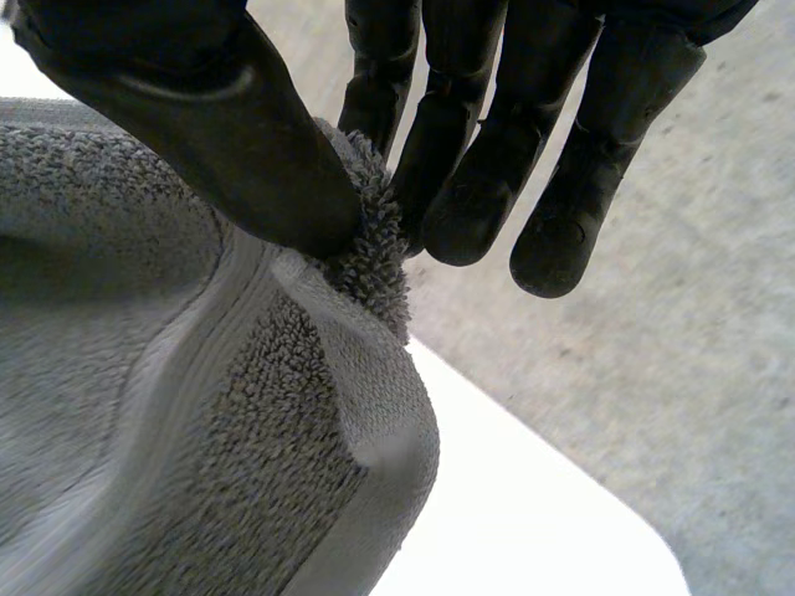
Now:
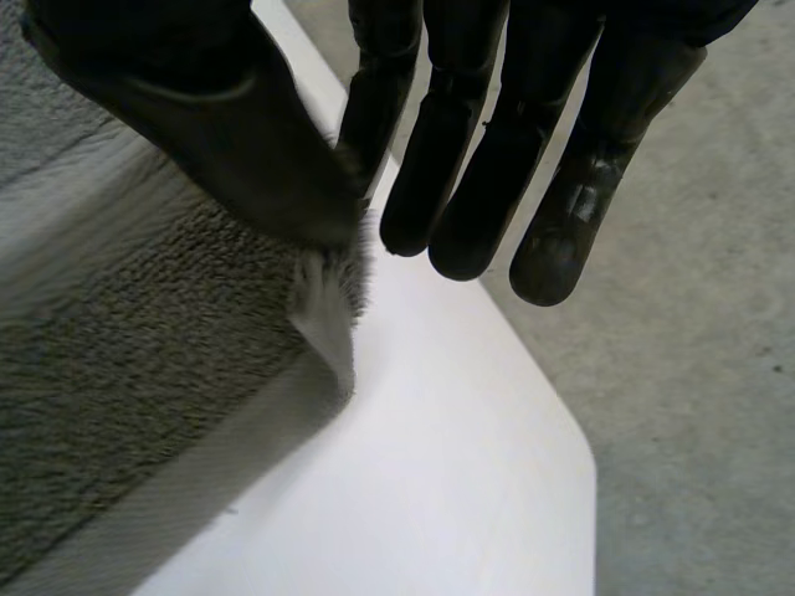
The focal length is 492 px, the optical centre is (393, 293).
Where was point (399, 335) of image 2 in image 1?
[459, 500]
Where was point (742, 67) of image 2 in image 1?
[659, 181]
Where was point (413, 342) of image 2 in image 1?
[472, 501]
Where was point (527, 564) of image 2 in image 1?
out of view
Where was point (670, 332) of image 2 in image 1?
[692, 408]
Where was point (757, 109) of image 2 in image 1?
[685, 209]
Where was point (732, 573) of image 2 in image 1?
out of view
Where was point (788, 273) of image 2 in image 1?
[771, 330]
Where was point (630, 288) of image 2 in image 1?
[641, 379]
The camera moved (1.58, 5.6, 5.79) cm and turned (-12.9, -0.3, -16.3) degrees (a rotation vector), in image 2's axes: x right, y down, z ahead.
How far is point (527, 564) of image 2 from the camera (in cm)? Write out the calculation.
In image 1: out of view, so can't triangulate
Depth: about 35.1 cm
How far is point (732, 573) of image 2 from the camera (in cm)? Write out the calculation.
In image 1: out of view, so can't triangulate
Depth: about 57.3 cm
